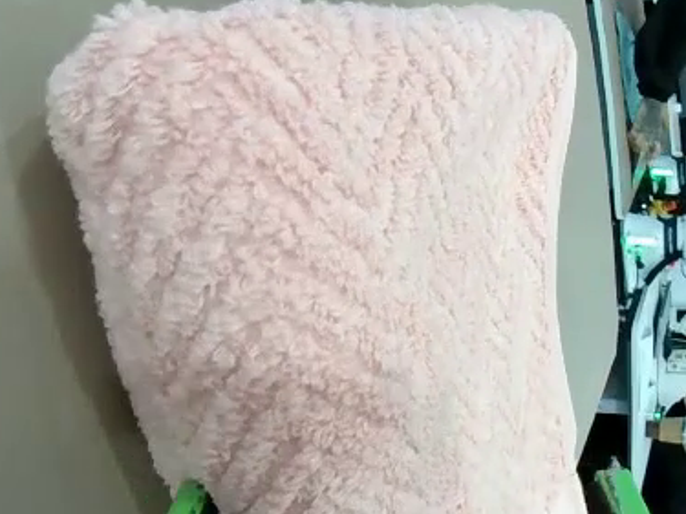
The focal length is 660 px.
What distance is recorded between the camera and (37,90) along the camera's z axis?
127 millimetres

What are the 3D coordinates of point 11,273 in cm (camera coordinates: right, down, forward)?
(-6.7, 0.2, 12.3)

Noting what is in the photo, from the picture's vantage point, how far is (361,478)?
0.432 feet

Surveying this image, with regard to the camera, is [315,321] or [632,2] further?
[632,2]

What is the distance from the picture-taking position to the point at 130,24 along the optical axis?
0.330 feet

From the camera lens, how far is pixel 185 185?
11.0 centimetres

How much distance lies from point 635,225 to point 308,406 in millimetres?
1692

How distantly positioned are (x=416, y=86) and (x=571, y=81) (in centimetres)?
12.2

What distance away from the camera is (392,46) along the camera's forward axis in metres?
0.136

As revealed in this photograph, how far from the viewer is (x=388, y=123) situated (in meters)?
0.136

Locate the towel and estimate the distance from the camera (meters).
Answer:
[339,317], 0.127 meters

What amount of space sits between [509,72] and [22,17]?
12.8 centimetres

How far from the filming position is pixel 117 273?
11.4cm

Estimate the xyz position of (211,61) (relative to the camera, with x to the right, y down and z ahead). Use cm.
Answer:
(-2.2, -3.3, 10.7)

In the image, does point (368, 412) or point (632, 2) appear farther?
point (632, 2)

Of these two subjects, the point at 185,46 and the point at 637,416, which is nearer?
the point at 185,46

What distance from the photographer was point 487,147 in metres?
0.171

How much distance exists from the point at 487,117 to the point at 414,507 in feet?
0.328
